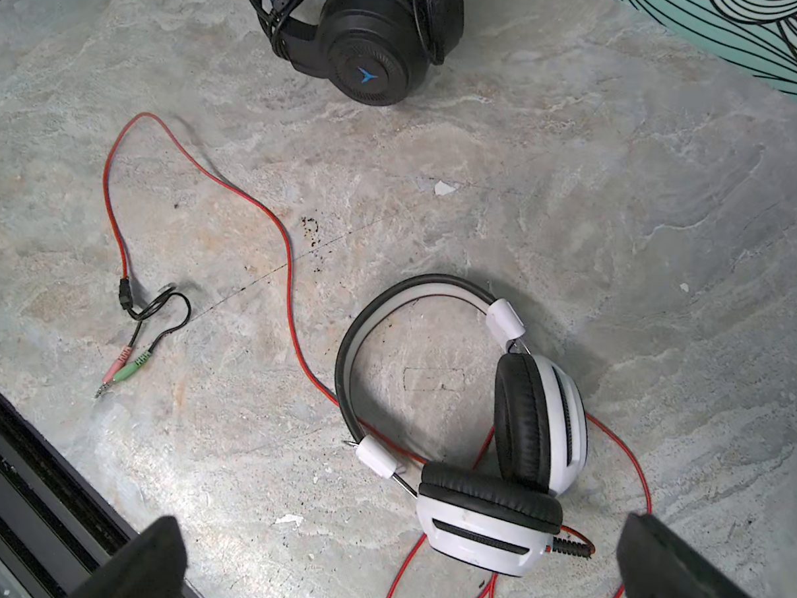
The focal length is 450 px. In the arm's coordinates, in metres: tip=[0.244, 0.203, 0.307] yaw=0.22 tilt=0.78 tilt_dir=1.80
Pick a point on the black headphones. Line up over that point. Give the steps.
Black headphones: at (368, 33)
Where the gripper would land: (399, 463)
Offset right in the picture ≈ -0.024 m
Offset up in the picture ≈ 0.307 m
Picture right, in the arm's axes = (cos(yaw), sin(yaw)) = (cos(0.22), sin(0.22)) = (0.976, 0.218)
Picture up, in the arm's axes = (-sin(yaw), cos(yaw)) = (-0.218, 0.976)
Move = offset right × picture right + offset up × picture up = -0.024 × (0.976, 0.218) + 0.307 × (-0.218, 0.976) = (-0.090, 0.294) m
Goal = tip + move = (0.244, 0.203) + (-0.090, 0.294) = (0.154, 0.497) m
Length of the move = √((-0.090)² + 0.294²) = 0.307 m
Already lined up (within 0.02 m)? 0.307 ≥ 0.02, so no
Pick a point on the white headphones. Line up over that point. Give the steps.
White headphones: at (491, 513)
Where the gripper would land: (399, 463)
Offset right in the picture ≈ 0.059 m
Offset up in the picture ≈ -0.024 m
Picture right, in the arm's axes = (cos(yaw), sin(yaw)) = (cos(0.22), sin(0.22)) = (0.976, 0.218)
Picture up, in the arm's axes = (-sin(yaw), cos(yaw)) = (-0.218, 0.976)
Move = offset right × picture right + offset up × picture up = 0.059 × (0.976, 0.218) + (-0.024) × (-0.218, 0.976) = (0.063, -0.011) m
Goal = tip + move = (0.244, 0.203) + (0.063, -0.011) = (0.307, 0.192) m
Length of the move = √(0.063² + (-0.011)²) = 0.064 m
Already lined up (within 0.02 m)? 0.064 ≥ 0.02, so no
